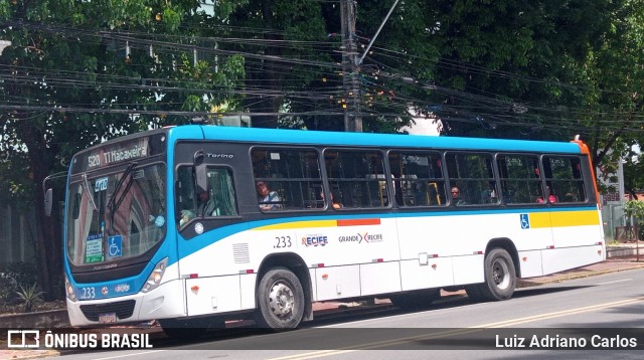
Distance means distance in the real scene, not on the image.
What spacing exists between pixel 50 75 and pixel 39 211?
11.2 ft

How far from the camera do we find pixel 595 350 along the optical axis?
11664mm

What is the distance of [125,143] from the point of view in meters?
15.4

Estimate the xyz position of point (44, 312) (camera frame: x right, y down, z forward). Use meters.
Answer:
(-5.62, 2.68, 18.95)

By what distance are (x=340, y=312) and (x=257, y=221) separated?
6441 millimetres

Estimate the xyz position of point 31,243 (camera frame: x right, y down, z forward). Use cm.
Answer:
(-711, 157, 2291)

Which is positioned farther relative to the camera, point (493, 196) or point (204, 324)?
point (493, 196)

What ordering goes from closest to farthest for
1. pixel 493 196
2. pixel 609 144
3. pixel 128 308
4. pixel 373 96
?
pixel 128 308
pixel 493 196
pixel 373 96
pixel 609 144

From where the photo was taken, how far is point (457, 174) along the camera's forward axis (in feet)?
65.4

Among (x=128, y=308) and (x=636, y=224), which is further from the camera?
(x=636, y=224)

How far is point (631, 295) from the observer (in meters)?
18.9

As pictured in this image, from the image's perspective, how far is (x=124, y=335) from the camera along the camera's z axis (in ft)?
57.5

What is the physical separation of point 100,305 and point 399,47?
16.3 m

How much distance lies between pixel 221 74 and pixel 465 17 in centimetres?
1180

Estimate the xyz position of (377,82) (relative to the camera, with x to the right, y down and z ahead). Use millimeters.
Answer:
(1720, -2990, 28781)

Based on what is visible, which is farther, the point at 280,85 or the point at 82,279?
the point at 280,85

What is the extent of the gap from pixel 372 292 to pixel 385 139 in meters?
3.08

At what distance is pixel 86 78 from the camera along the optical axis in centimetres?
2033

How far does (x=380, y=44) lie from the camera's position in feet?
94.1

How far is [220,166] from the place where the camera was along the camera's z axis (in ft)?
50.4

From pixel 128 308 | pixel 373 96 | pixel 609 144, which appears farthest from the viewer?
pixel 609 144

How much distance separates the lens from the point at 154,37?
70.4 ft

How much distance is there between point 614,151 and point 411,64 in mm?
23852
